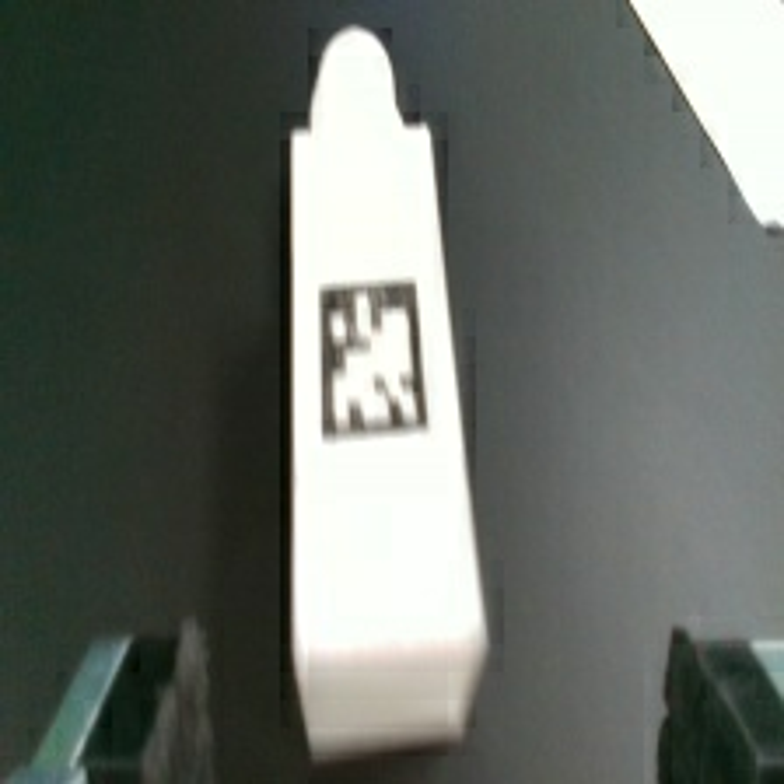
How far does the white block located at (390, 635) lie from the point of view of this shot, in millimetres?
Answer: Along the camera's viewing axis, the white block located at (390, 635) is 89 millimetres out.
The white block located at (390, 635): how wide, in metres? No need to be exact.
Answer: Width-wise, the white block located at (390, 635) comes in at 0.03 metres.
